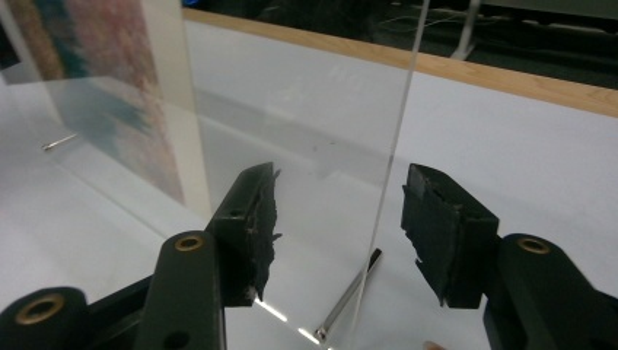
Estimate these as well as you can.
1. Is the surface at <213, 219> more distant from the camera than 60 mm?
Yes.
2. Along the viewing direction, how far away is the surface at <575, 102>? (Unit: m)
0.334 m.
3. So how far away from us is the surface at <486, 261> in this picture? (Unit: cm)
7.4 cm.
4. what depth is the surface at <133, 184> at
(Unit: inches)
10.8 in.
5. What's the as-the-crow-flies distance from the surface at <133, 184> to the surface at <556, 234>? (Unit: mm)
327 mm.
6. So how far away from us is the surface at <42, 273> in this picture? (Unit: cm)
22.1 cm.
